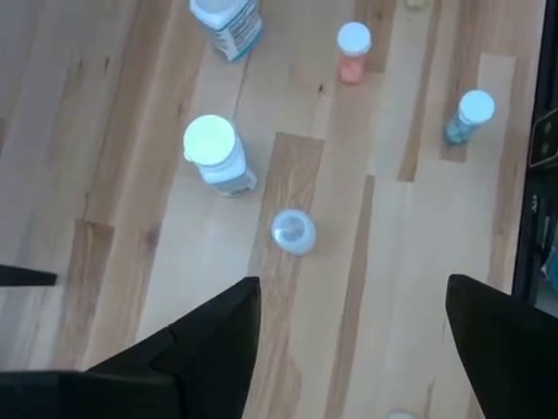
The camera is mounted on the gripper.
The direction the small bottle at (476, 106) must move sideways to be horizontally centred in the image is left.
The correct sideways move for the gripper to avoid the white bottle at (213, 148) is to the right.
